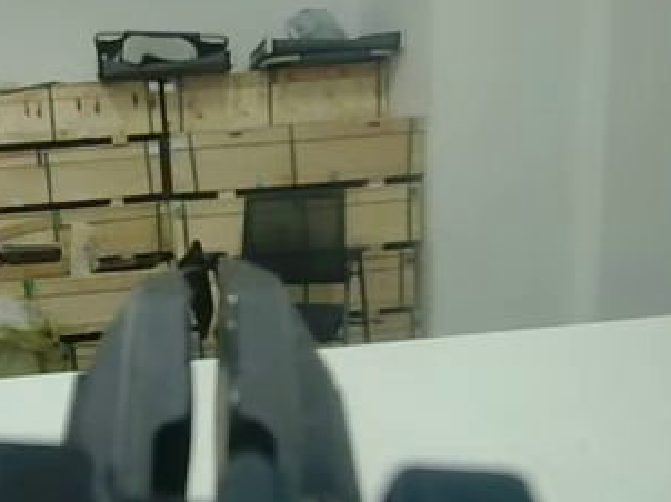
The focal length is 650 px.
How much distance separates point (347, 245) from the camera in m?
2.635

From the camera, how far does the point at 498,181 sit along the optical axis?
8.870 ft

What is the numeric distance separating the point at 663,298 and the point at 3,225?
269.1 cm

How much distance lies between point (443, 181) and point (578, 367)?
2118mm

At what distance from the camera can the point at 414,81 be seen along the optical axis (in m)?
2.790

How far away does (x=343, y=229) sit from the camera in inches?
99.69

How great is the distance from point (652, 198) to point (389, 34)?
118.0cm

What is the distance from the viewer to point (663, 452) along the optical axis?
41.5 cm

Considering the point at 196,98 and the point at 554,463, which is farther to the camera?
the point at 196,98

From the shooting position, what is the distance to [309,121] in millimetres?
2932

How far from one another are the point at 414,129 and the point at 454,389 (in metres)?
2.337

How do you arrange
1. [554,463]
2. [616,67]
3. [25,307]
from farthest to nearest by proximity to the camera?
[616,67]
[25,307]
[554,463]

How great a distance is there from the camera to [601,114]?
273.1 cm

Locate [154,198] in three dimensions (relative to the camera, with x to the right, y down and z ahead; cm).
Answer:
(-76.7, -23.1, 276.9)

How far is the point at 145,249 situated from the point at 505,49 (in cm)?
157.5

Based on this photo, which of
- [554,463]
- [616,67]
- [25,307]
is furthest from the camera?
[616,67]

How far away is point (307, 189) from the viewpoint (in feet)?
8.260

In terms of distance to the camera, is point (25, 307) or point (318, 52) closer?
point (25, 307)

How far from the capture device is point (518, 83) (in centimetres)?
267.8

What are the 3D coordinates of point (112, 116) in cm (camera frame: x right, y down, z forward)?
(-92.4, -56.9, 270.2)

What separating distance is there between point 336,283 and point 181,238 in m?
0.655

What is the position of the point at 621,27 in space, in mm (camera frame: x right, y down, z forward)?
(988, -779, 2710)
